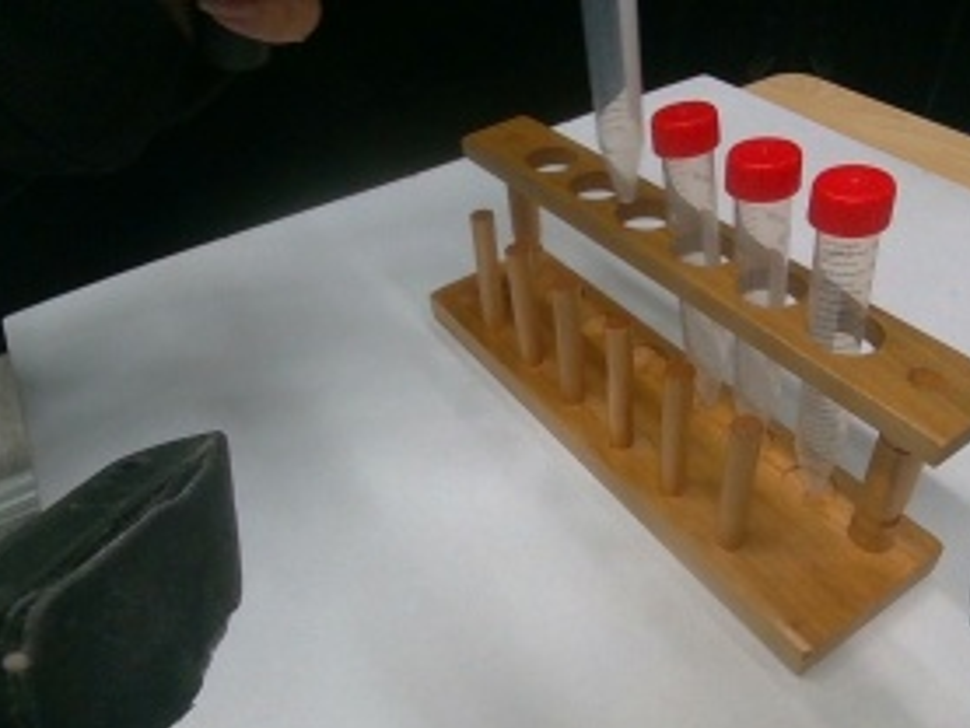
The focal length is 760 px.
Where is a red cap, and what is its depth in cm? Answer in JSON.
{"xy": [852, 208], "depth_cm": 19.3}
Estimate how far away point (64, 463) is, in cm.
33.4
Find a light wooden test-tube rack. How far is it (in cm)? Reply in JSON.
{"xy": [803, 558], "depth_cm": 25.3}
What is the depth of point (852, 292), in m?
0.212
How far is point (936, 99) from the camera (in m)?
1.358
